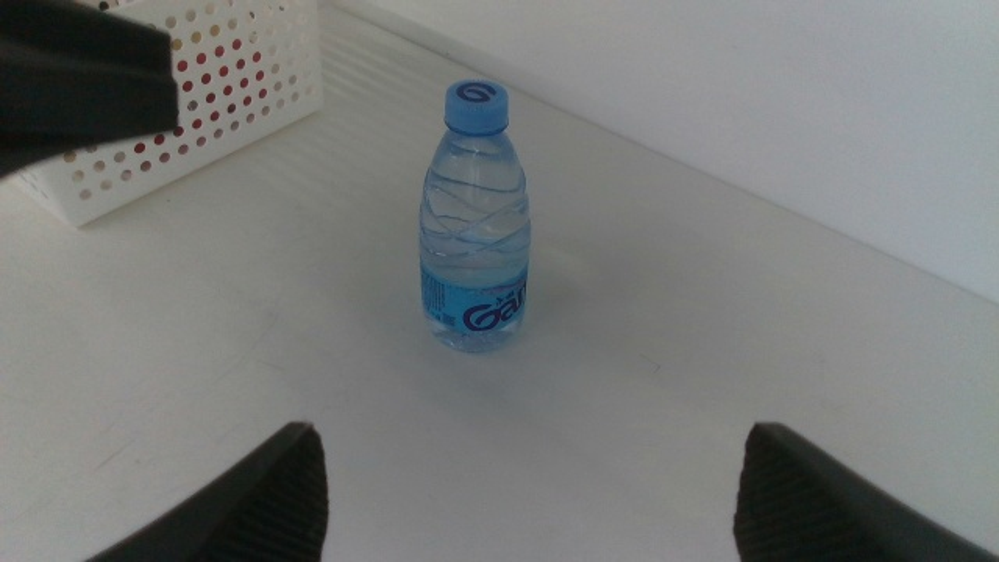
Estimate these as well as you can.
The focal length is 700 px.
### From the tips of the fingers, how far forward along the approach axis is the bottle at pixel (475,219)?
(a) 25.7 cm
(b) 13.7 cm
a

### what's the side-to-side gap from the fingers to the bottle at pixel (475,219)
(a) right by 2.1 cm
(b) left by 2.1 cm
b

